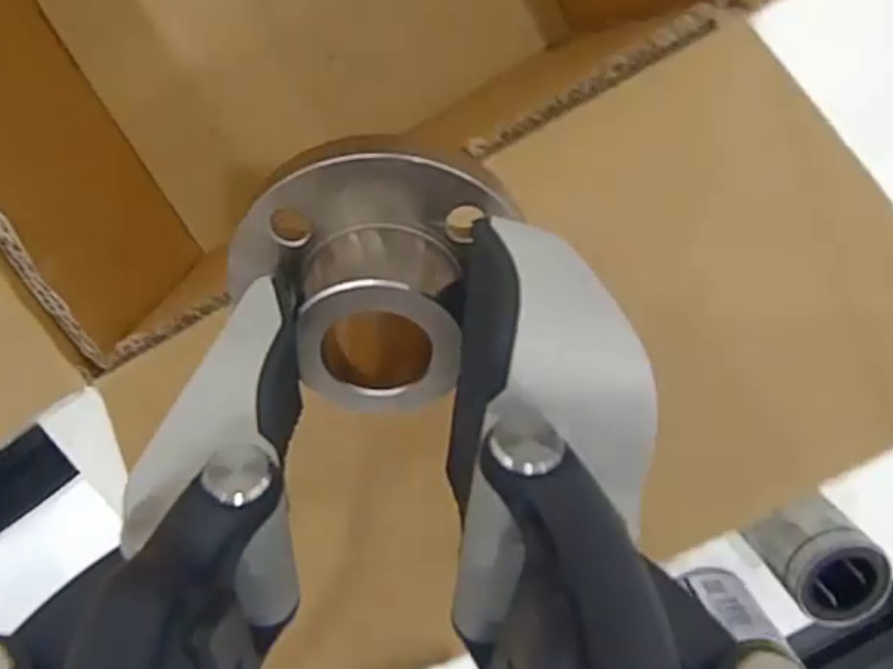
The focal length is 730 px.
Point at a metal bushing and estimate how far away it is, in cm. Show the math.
Pixel: (356, 224)
Edges: (315, 389), (404, 145)
Apparent size = sqrt((404 - 315)^2 + (389 - 145)^2) = 260 px
Physical size: about 4.6 cm
Depth = focal length * physical size / apparent size = 730 * 4.6 / 260 = 12.9 cm
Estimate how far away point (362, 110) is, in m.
0.364
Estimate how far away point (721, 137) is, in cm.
20.1
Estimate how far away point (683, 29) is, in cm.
21.2
